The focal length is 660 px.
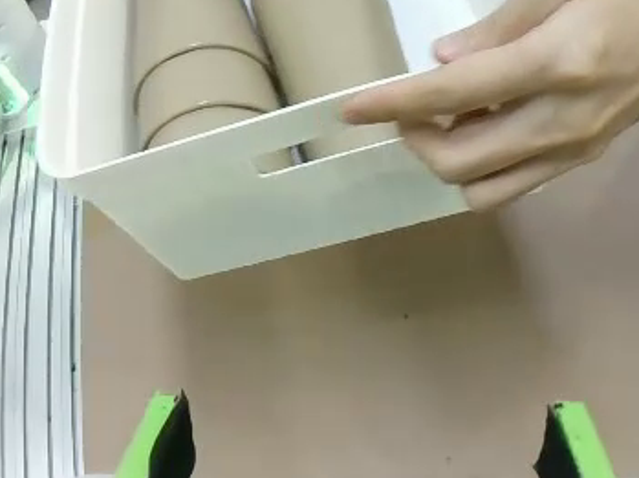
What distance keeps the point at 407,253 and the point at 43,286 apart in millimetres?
446

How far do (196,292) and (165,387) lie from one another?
0.287ft

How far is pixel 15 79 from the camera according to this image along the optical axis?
2.771 ft

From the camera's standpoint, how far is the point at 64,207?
2.588ft

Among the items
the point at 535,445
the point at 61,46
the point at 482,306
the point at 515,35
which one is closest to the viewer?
the point at 515,35

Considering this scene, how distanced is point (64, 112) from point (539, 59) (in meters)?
0.221

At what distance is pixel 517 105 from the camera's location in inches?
9.10

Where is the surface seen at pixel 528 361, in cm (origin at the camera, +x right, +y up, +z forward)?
(16.2, -9.7, 49.0)

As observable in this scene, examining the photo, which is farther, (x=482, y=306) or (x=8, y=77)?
(x=8, y=77)

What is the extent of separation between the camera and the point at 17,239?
773mm

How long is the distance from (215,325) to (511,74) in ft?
1.252

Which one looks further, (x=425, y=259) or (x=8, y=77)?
(x=8, y=77)

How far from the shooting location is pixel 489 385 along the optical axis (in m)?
0.484

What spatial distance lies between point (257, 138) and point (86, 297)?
1.183 ft

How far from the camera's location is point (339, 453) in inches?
18.63

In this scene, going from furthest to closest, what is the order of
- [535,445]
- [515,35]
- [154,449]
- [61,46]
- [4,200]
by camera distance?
1. [4,200]
2. [535,445]
3. [61,46]
4. [515,35]
5. [154,449]

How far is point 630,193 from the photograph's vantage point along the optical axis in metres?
0.551

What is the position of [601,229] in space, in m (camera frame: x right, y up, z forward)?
(0.246, 0.006, 0.537)

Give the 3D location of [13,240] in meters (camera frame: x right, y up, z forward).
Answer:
(-0.388, -0.006, 0.772)

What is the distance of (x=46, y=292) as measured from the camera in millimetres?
731

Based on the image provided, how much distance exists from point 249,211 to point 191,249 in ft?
0.150

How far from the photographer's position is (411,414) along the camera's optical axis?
482 mm

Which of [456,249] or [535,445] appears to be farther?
[456,249]
